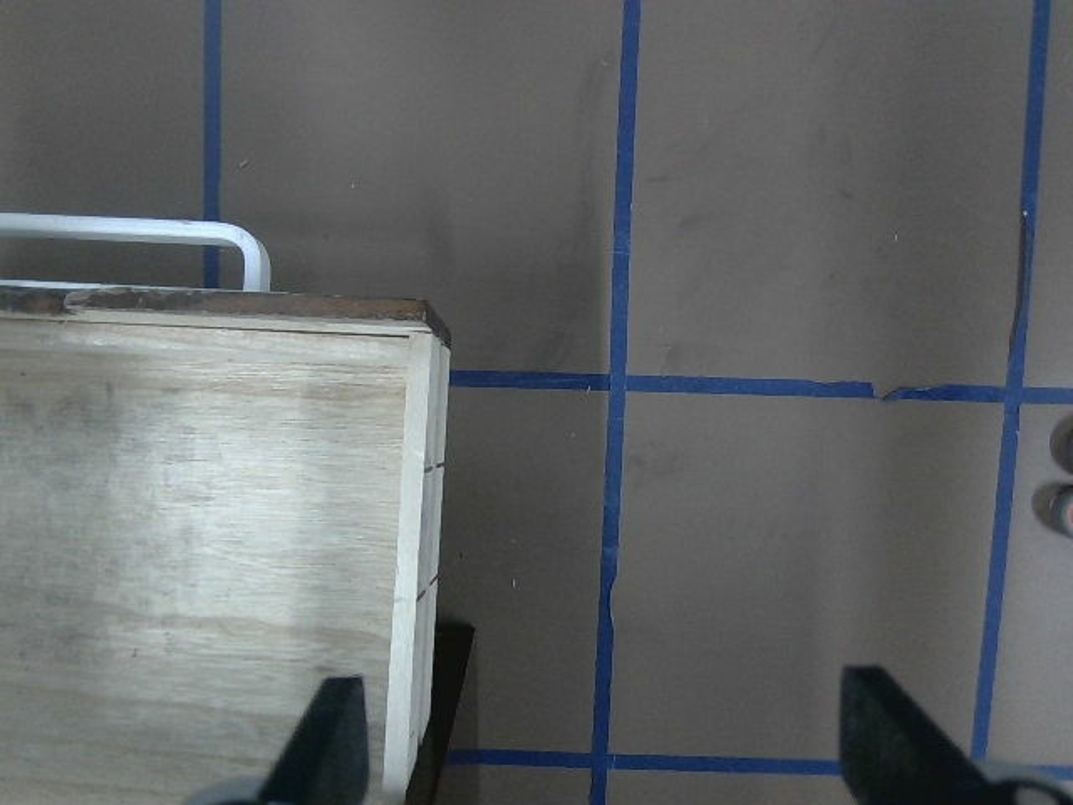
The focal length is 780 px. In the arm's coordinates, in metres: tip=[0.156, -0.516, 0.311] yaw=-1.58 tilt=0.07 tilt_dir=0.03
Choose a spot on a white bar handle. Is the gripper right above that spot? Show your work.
White bar handle: pixel (17, 225)
Spot straight below the gripper: (566, 483)
Gap right in the image ≈ -0.235 m
Gap up in the image ≈ 0.135 m
Image right, in the arm's axes = (cos(yaw), sin(yaw)) = (cos(-1.58), sin(-1.58)) = (-0.009, -1.000)
Image up, in the arm's axes = (-sin(yaw), cos(yaw)) = (1.000, -0.009)
Move = gap right · image right + gap up · image up = -0.235 · (-0.009, -1.000) + 0.135 · (1.000, -0.009) = (0.137, 0.234) m
Goal = tip + move = (0.156, -0.516) + (0.137, 0.234) = (0.293, -0.282) m
Distance to move = √(0.137² + 0.234²) = 0.271 m
Lined up (within 0.02 m)? 0.271 ≥ 0.02, so no
